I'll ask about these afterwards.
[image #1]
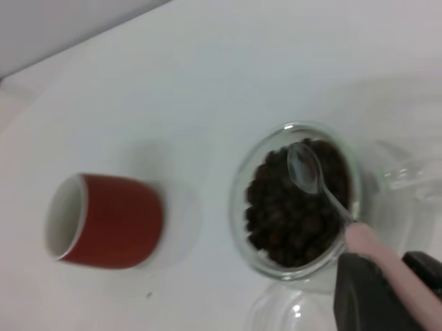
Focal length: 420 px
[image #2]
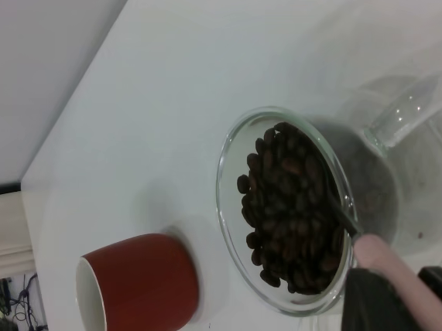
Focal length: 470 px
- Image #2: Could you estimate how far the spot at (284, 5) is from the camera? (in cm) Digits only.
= 28.9
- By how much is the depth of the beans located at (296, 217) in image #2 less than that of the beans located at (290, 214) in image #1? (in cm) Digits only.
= 3.4
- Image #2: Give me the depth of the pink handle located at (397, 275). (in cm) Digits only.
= 11.5
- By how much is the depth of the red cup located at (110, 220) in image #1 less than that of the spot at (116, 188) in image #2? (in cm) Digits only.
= 17.0
